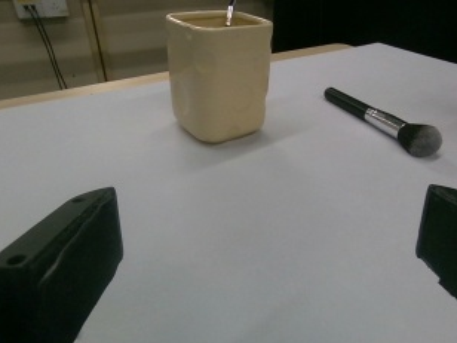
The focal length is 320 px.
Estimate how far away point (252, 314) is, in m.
0.178
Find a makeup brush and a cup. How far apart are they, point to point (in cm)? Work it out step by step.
Makeup brush: at (419, 137), depth ≈ 30.9 cm
Cup: at (218, 54), depth ≈ 26.6 cm
Gap in the image plane ≈ 20.1 cm
Depth gap = 30.9 - 26.6 = 4.3 cm
Total distance = sqrt(gap in the image plane^2 + depth gap^2) = sqrt(20.1^2 + 4.3^2) = 20.6 cm
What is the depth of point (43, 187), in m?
0.260
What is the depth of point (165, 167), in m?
0.289
